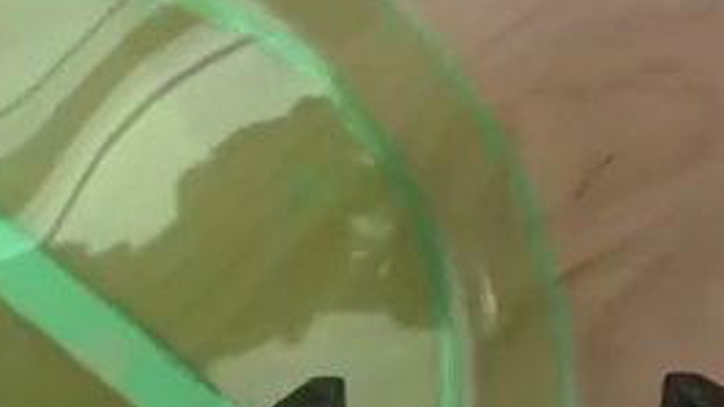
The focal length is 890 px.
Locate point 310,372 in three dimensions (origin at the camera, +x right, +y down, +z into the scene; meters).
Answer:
(-0.008, 0.028, 0.143)

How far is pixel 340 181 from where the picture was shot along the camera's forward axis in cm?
13.4

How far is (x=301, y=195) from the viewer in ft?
0.447

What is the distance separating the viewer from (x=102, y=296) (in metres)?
0.148

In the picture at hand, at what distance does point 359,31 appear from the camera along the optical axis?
13.0cm

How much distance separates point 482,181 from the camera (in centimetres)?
13.1

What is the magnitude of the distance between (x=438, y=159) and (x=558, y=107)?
19mm

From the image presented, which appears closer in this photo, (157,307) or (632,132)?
(632,132)

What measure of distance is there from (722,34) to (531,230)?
0.038 m

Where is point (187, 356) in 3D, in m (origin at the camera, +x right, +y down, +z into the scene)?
(-0.029, 0.025, 0.147)

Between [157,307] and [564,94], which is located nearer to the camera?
[564,94]

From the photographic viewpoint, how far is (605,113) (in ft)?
0.409

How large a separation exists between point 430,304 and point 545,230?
0.83 inches

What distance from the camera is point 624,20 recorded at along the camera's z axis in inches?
4.78

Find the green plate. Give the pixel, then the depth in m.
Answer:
[77, 263], 0.147 m

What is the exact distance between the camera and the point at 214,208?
0.459 ft
